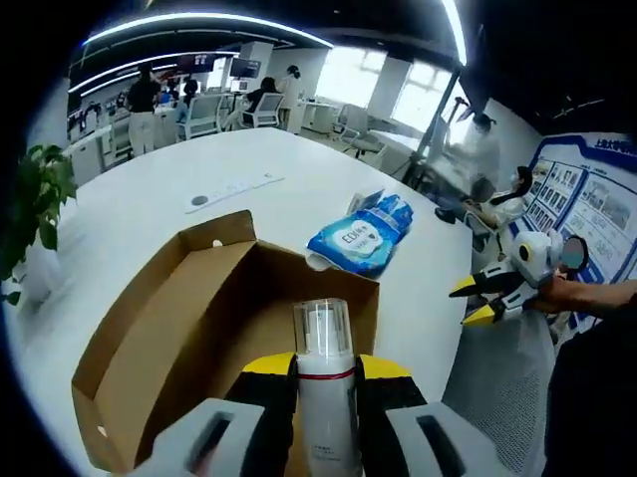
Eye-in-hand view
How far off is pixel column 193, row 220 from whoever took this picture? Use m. 0.380 metres or so.
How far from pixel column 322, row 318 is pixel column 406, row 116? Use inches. 183.6 inches or so.
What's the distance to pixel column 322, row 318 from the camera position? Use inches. Roughly 4.0 inches.
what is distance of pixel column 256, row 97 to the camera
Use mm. Looks like 2273 millimetres.
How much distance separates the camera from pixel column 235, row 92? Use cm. Pixel column 235, row 92 sits about 256.9 centimetres away.
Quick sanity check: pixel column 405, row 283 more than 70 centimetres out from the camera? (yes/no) no
